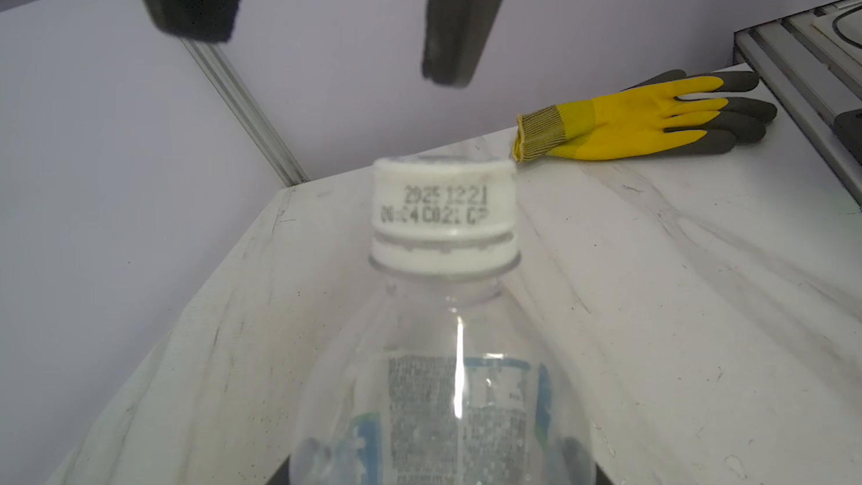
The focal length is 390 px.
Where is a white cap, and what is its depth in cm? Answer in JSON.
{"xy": [445, 202], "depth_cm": 7.1}
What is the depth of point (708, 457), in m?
0.202
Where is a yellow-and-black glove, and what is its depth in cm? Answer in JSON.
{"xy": [634, 122], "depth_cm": 40.2}
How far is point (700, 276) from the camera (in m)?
0.277
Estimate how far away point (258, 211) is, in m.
0.713
